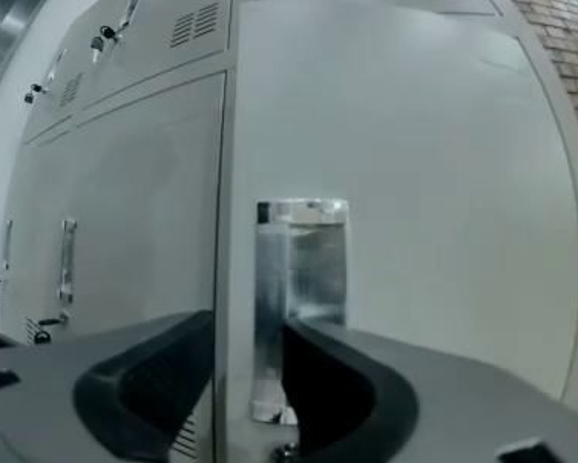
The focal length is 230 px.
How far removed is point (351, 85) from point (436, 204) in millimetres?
106

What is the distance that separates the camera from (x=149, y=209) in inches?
7.44

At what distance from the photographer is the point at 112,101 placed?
217mm

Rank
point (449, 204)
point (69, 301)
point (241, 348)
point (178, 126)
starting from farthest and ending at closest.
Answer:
point (69, 301)
point (178, 126)
point (241, 348)
point (449, 204)

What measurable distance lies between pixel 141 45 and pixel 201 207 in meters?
0.275

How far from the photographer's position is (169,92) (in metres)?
0.195

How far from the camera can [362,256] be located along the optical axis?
0.151 metres

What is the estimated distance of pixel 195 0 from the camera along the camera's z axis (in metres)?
0.202

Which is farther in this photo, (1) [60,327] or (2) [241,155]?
(1) [60,327]

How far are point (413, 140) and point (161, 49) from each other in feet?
0.984

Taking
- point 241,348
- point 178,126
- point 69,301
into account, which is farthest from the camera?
point 69,301

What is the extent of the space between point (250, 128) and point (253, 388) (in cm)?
20.1

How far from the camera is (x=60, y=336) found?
212 mm

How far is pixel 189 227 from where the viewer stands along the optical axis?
0.587 ft

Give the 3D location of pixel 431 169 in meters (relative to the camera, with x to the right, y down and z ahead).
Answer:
(0.098, -0.039, 0.145)

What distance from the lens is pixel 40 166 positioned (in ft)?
0.831

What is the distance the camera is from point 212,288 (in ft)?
0.563

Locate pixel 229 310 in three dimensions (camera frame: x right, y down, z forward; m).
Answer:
(-0.043, 0.060, 0.167)

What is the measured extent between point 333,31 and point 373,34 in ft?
0.116

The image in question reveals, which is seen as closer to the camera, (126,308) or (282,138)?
(282,138)

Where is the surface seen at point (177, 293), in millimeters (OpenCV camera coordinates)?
(-91, 54, 178)

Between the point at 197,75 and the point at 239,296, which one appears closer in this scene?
the point at 239,296

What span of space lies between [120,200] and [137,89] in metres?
0.142
